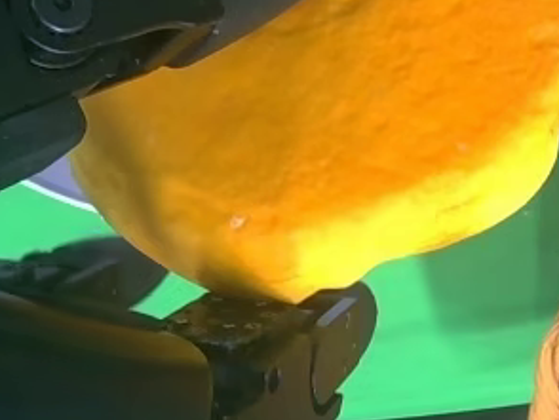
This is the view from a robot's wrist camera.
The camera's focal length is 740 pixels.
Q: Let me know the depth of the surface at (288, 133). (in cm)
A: 12.2 centimeters
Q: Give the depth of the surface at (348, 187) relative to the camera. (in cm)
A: 12.1 centimeters
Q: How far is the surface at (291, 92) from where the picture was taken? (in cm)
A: 12.4 centimeters
